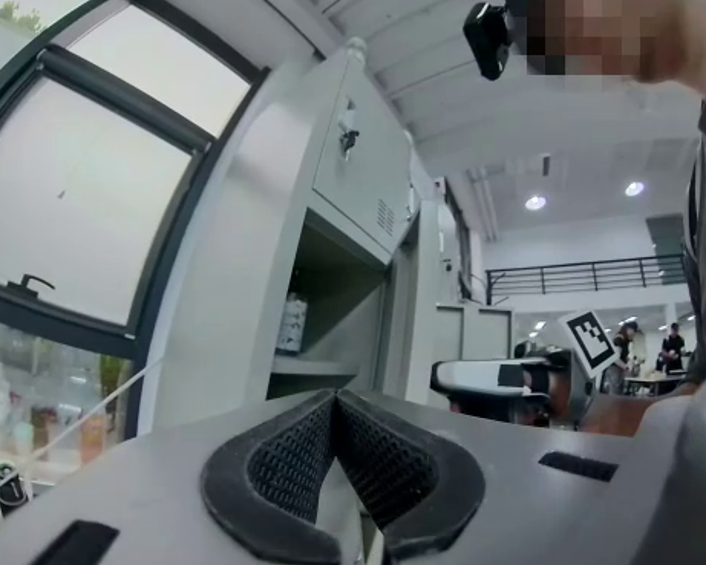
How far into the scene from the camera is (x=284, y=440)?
6.9 centimetres

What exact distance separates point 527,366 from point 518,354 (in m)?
0.07

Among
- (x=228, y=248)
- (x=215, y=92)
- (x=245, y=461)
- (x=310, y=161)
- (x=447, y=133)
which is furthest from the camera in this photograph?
(x=447, y=133)

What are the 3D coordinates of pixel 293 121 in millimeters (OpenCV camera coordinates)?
(-112, -317, 394)

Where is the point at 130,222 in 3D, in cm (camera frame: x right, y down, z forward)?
(-78.5, -21.8, 60.9)

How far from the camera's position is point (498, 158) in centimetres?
147.9

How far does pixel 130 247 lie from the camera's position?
2.007 feet

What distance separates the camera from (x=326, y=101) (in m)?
0.36

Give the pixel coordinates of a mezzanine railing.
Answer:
(584, 277)

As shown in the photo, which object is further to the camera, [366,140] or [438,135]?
[438,135]

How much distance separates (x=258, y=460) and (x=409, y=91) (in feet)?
6.57

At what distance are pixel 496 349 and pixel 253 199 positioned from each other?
0.74 metres

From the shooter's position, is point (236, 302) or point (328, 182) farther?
point (328, 182)

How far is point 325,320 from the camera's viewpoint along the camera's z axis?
574 millimetres

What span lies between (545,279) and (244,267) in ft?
22.86

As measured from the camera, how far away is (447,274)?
2.904 feet

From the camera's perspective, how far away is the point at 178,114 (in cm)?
68.1

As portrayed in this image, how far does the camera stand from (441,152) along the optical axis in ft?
5.58
